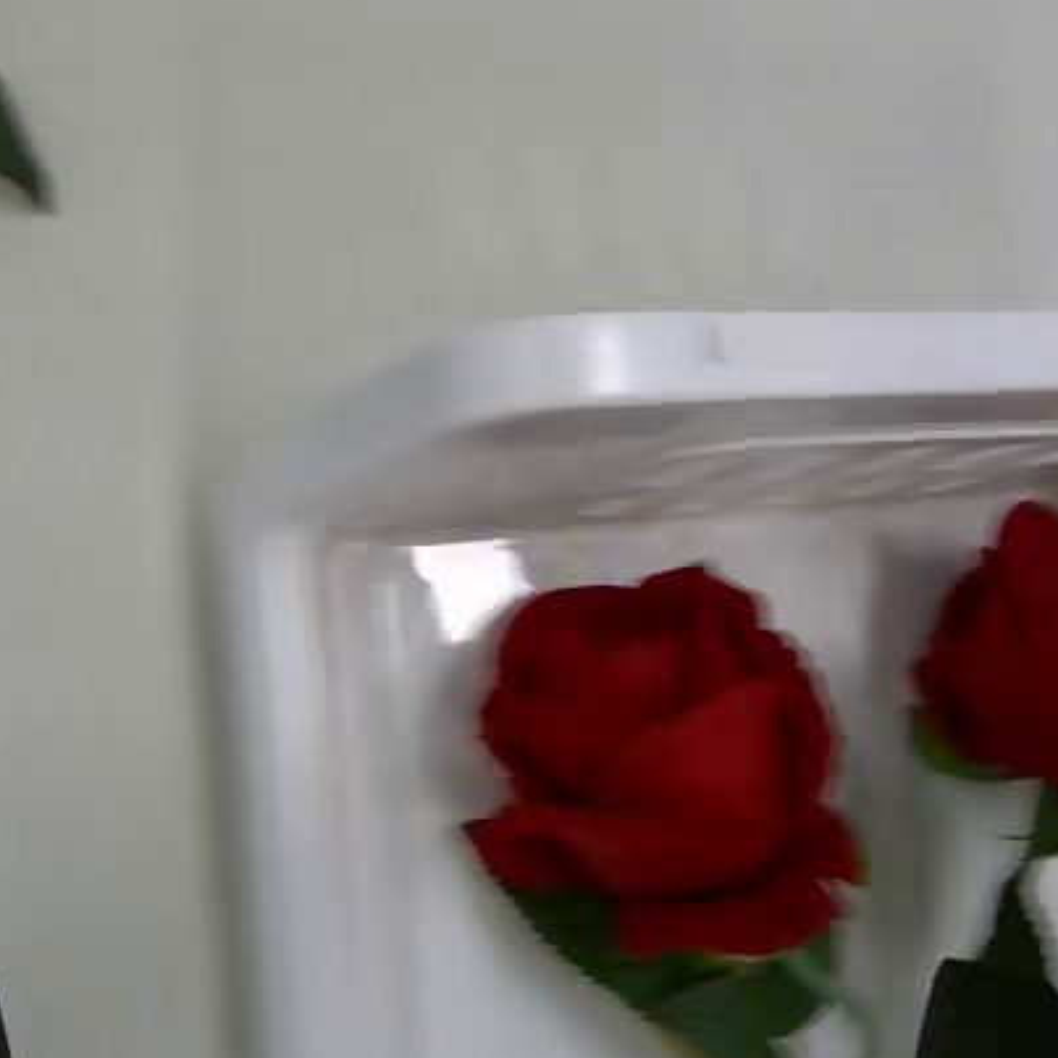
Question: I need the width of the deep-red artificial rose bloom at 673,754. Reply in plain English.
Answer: Roughly 69mm.

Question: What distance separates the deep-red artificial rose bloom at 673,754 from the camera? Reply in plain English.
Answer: It's about 199mm away.

